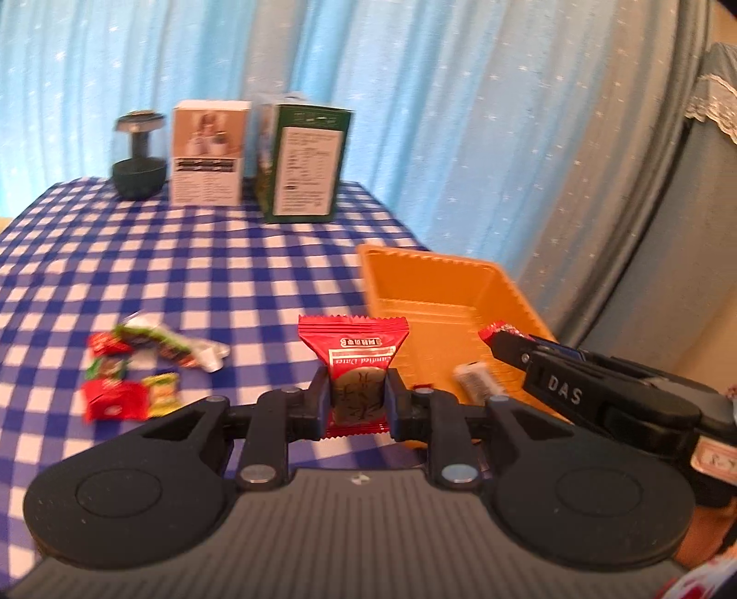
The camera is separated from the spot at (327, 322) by 149 mm.
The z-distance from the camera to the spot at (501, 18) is 607 mm.
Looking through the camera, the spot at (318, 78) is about 735 mm away.
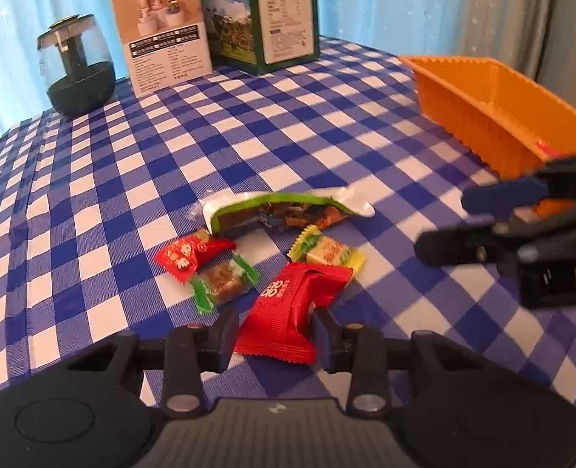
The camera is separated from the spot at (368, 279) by 195 mm.
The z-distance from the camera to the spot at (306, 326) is 144 mm.
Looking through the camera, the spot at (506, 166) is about 243 mm away.
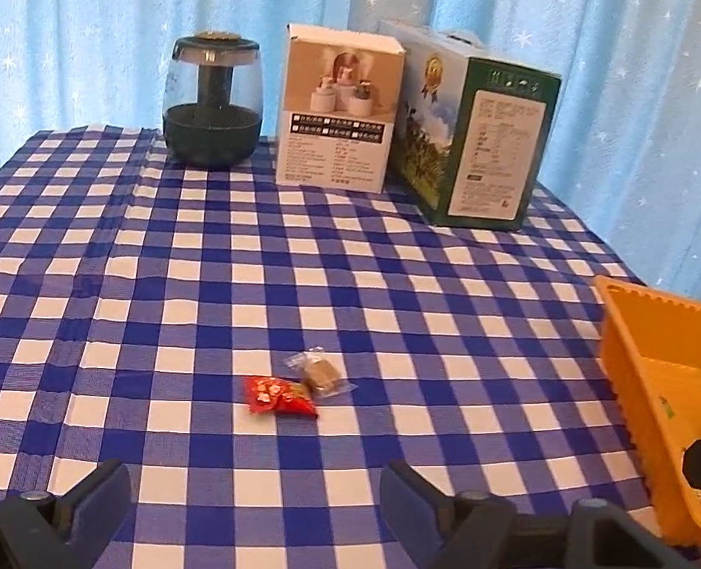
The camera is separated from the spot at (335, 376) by 382 mm.
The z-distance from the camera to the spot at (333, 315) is 453 mm.
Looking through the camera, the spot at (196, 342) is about 394 mm away.
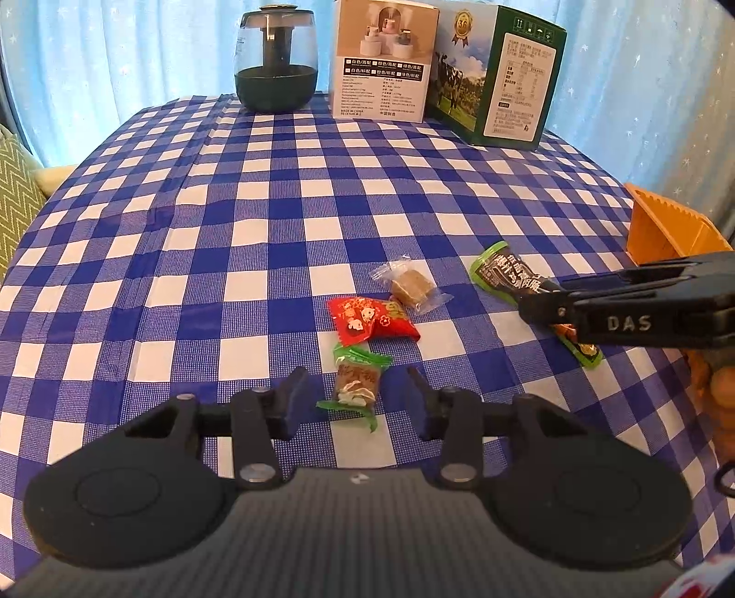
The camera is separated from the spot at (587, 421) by 163 mm.
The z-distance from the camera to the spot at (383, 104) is 429 mm.
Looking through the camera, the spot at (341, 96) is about 416 mm away.
